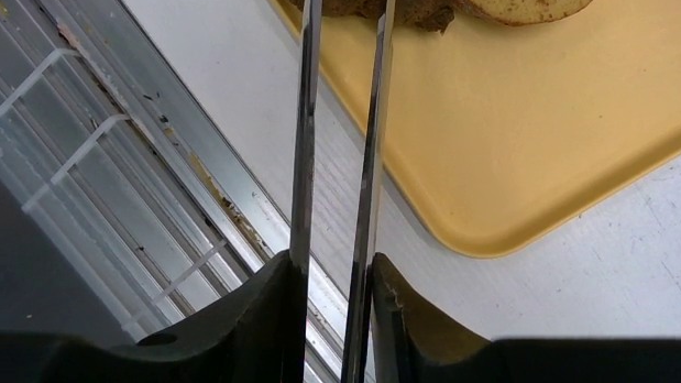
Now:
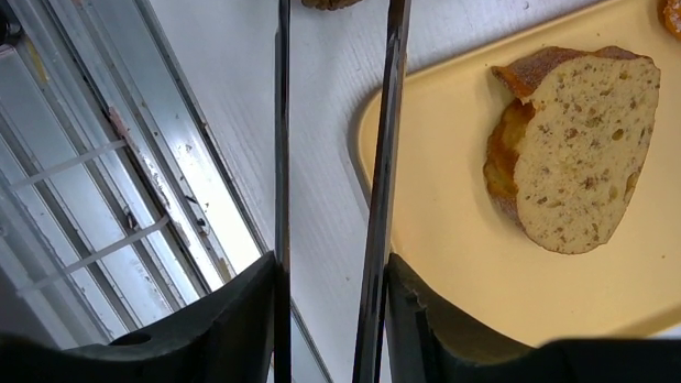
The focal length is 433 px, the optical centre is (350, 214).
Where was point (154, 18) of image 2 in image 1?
out of view
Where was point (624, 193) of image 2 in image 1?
out of view
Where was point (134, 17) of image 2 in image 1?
out of view
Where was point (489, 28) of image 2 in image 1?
out of view
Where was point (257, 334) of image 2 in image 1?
on the gripper
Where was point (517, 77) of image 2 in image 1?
out of view
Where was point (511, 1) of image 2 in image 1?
out of view
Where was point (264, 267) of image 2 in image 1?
on the gripper
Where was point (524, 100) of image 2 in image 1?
out of view
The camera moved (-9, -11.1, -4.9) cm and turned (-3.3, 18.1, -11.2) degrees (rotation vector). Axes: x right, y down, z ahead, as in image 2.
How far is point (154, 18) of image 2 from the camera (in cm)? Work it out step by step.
Same point in image 1: out of view, so can't triangulate
Depth by eye ≈ 22.1 cm
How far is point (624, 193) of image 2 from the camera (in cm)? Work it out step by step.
Same point in image 1: out of view, so can't triangulate
Depth by eye ≈ 24.8 cm
